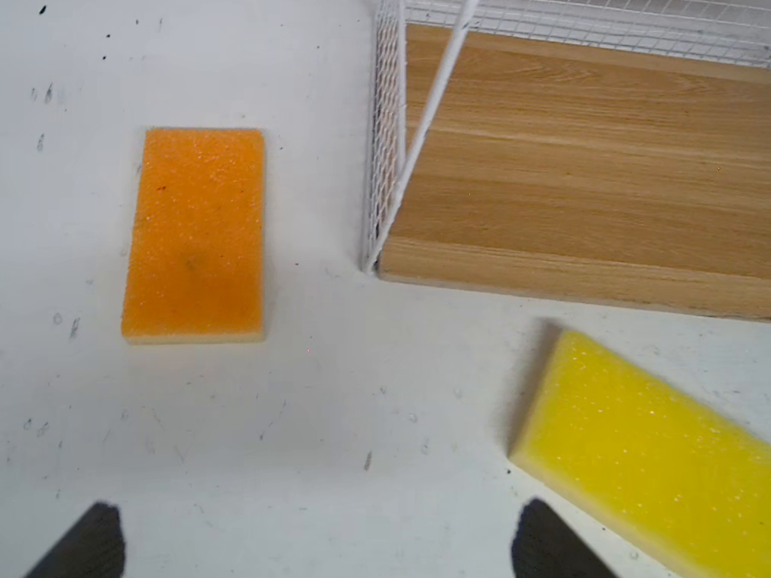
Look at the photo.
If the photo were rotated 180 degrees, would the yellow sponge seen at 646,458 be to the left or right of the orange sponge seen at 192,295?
left
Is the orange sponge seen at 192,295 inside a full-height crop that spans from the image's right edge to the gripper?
no
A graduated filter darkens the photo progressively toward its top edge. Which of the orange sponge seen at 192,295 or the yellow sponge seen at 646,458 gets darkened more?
the orange sponge
